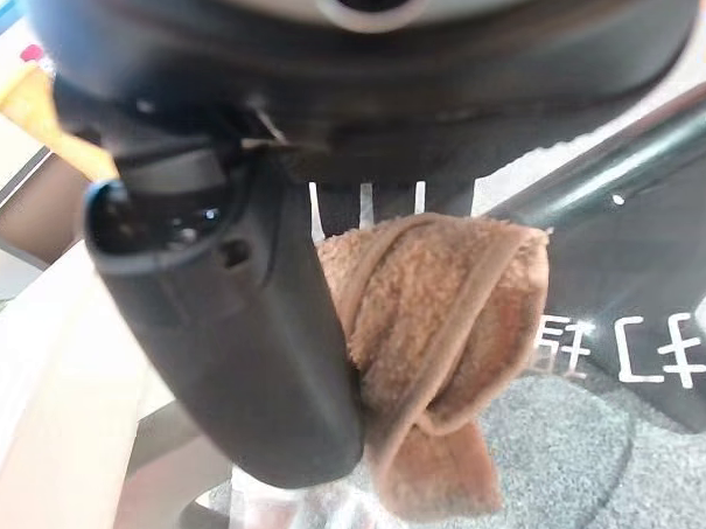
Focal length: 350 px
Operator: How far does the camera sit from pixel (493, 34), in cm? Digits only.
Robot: 4.3
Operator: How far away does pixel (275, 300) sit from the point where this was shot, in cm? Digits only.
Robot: 5.9
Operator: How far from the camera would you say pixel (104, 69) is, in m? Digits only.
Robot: 0.047
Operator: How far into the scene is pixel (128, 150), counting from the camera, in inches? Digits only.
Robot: 2.1
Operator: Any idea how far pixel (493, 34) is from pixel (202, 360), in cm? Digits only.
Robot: 6.4
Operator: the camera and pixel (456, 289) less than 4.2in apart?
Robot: yes
